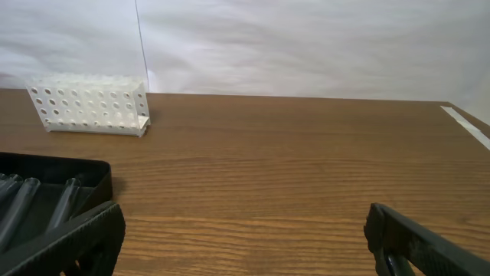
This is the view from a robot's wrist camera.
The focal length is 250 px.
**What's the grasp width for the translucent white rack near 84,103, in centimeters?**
I'd put it at 10.2 cm.

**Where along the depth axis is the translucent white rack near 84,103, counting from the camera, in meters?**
The camera is 0.434 m from the translucent white rack near 84,103.

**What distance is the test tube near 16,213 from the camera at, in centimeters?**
29.4 cm or so.

